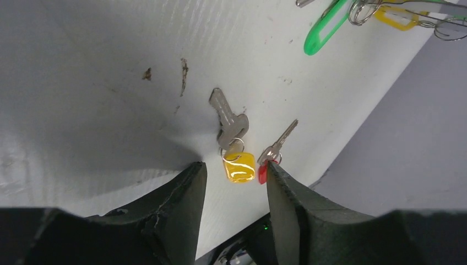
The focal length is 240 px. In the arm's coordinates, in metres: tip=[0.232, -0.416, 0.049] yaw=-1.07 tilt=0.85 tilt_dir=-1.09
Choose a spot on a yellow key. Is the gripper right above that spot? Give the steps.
Yellow key: at (238, 166)
Going straight down, the gripper lands at: (220, 154)
Error right in the image ≈ 0.007 m
Error up in the image ≈ -0.015 m
Image right, in the arm's axes = (cos(yaw), sin(yaw)) = (cos(-1.07), sin(-1.07)) = (0.480, -0.877)
Image up, in the arm's axes = (-sin(yaw), cos(yaw)) = (0.877, 0.480)
Move = error right × image right + error up × image up = 0.007 × (0.480, -0.877) + (-0.015) × (0.877, 0.480) = (-0.010, -0.013) m
Target = tip + move = (0.232, -0.416) + (-0.010, -0.013) = (0.222, -0.429) m
Length of the move = √((-0.010)² + (-0.013)²) = 0.016 m
Lined up (within 0.02 m)? 0.016 < 0.02, so yes
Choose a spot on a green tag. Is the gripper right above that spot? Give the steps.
Green tag: at (324, 27)
Going straight down, the gripper lands at: (220, 154)
Error right in the image ≈ 0.084 m
Error up in the image ≈ 0.056 m
Image right, in the arm's axes = (cos(yaw), sin(yaw)) = (cos(-1.07), sin(-1.07)) = (0.480, -0.877)
Image up, in the arm's axes = (-sin(yaw), cos(yaw)) = (0.877, 0.480)
Move = error right × image right + error up × image up = 0.084 × (0.480, -0.877) + 0.056 × (0.877, 0.480) = (0.089, -0.047) m
Target = tip + move = (0.232, -0.416) + (0.089, -0.047) = (0.321, -0.463) m
Length of the move = √(0.089² + (-0.047)²) = 0.101 m
Lined up (within 0.02 m)? 0.101 ≥ 0.02, so no
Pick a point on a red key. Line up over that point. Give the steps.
Red key: at (274, 150)
Going straight down, the gripper lands at: (220, 154)
Error right in the image ≈ 0.062 m
Error up in the image ≈ -0.056 m
Image right, in the arm's axes = (cos(yaw), sin(yaw)) = (cos(-1.07), sin(-1.07)) = (0.480, -0.877)
Image up, in the arm's axes = (-sin(yaw), cos(yaw)) = (0.877, 0.480)
Move = error right × image right + error up × image up = 0.062 × (0.480, -0.877) + (-0.056) × (0.877, 0.480) = (-0.019, -0.081) m
Target = tip + move = (0.232, -0.416) + (-0.019, -0.081) = (0.213, -0.497) m
Length of the move = √((-0.019)² + (-0.081)²) = 0.083 m
Lined up to begin with (within 0.02 m)? 0.083 ≥ 0.02, so no
